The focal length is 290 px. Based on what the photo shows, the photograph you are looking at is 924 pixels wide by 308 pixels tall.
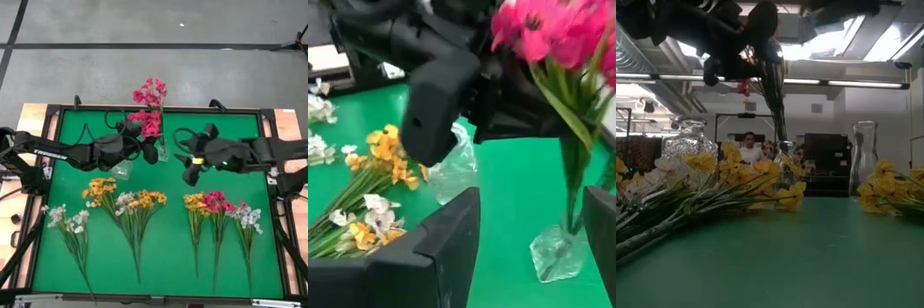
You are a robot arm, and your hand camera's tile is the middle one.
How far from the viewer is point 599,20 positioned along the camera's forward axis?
0.144 metres

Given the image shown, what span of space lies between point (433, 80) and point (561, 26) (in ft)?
0.247

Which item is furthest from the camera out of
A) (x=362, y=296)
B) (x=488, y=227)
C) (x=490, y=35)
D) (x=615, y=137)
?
(x=615, y=137)

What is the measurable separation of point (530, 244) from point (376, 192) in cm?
23.7

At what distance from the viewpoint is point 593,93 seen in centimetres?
16.8

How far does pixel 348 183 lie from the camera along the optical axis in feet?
1.526

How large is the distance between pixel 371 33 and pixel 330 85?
41.2 centimetres

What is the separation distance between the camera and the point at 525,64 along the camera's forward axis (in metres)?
0.172

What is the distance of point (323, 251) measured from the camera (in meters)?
0.387

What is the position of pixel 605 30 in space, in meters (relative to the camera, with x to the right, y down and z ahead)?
(0.077, -0.067, 0.144)

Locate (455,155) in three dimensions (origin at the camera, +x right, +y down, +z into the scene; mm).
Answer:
(-7, 2, 373)

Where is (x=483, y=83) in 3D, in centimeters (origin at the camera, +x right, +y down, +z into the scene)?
(1.3, -4.1, 16.9)

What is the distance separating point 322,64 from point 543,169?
0.511 metres

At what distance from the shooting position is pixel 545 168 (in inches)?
19.04

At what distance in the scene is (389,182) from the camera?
1.491 feet

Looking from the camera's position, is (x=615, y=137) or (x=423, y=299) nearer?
(x=423, y=299)

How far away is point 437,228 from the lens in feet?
0.239

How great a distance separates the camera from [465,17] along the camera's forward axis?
200mm

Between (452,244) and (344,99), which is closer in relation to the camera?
(452,244)

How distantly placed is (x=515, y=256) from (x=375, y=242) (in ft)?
0.601

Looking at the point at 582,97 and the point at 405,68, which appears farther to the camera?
the point at 405,68

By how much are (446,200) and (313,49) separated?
0.498 meters

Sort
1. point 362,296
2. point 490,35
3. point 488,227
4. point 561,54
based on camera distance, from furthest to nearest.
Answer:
point 488,227
point 490,35
point 561,54
point 362,296
